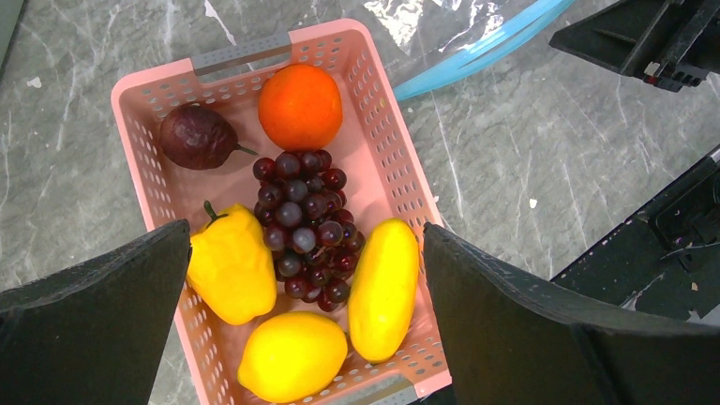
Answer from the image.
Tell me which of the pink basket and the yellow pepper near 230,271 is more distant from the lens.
The pink basket, it's more distant.
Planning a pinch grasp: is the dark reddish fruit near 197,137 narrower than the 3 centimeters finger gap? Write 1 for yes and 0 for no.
0
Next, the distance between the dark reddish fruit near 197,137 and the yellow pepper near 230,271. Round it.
11 centimeters or so.
